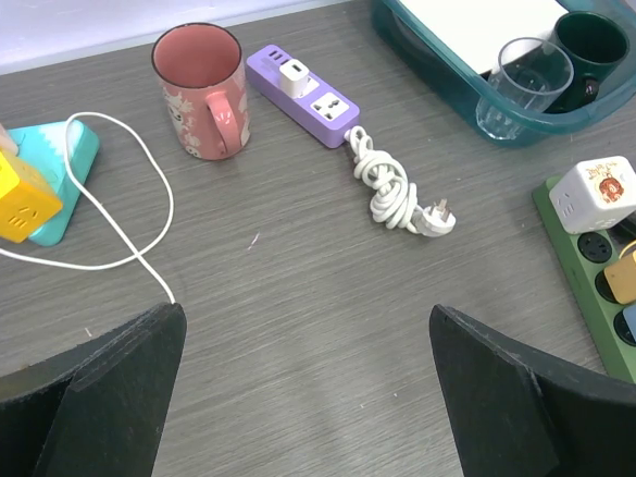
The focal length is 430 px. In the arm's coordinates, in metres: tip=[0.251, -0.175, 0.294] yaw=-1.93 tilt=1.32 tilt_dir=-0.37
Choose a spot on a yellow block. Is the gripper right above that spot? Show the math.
Yellow block: pixel (22, 202)
Going straight down, the gripper lands at: (292, 410)
Gap right in the picture ≈ -0.249 m
Gap up in the picture ≈ 0.169 m
Picture right, in the arm's axes = (cos(yaw), sin(yaw)) = (cos(-1.93), sin(-1.93)) = (-0.352, -0.936)
Picture up, in the arm's axes = (-sin(yaw), cos(yaw)) = (0.936, -0.352)
Move = gap right · picture right + gap up · picture up = -0.249 · (-0.352, -0.936) + 0.169 · (0.936, -0.352) = (0.246, 0.174) m
Goal = tip + move = (0.251, -0.175) + (0.246, 0.174) = (0.497, -0.001) m
Distance to move = √(0.246² + 0.174²) = 0.301 m
Lined up (within 0.02 m)? 0.301 ≥ 0.02, so no
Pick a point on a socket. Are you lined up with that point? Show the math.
Socket: pixel (263, 75)
Going straight down, the gripper lands at: (292, 410)
Gap right in the picture ≈ -0.042 m
Gap up in the picture ≈ 0.378 m
Picture right, in the arm's axes = (cos(yaw), sin(yaw)) = (cos(-1.93), sin(-1.93)) = (-0.352, -0.936)
Picture up, in the arm's axes = (-sin(yaw), cos(yaw)) = (0.936, -0.352)
Move = gap right · picture right + gap up · picture up = -0.042 · (-0.352, -0.936) + 0.378 · (0.936, -0.352) = (0.369, -0.094) m
Goal = tip + move = (0.251, -0.175) + (0.369, -0.094) = (0.620, -0.269) m
Distance to move = √(0.369² + (-0.094)²) = 0.381 m
Lined up (within 0.02 m)? 0.381 ≥ 0.02, so no
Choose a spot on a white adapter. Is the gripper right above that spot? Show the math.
White adapter: pixel (601, 191)
Going straight down, the gripper lands at: (292, 410)
Gap right in the picture ≈ 0.293 m
Gap up in the picture ≈ 0.188 m
Picture right, in the arm's axes = (cos(yaw), sin(yaw)) = (cos(-1.93), sin(-1.93)) = (-0.352, -0.936)
Picture up, in the arm's axes = (-sin(yaw), cos(yaw)) = (0.936, -0.352)
Move = gap right · picture right + gap up · picture up = 0.293 · (-0.352, -0.936) + 0.188 · (0.936, -0.352) = (0.073, -0.340) m
Goal = tip + move = (0.251, -0.175) + (0.073, -0.340) = (0.324, -0.515) m
Distance to move = √(0.073² + (-0.340)²) = 0.348 m
Lined up (within 0.02 m)? 0.348 ≥ 0.02, so no
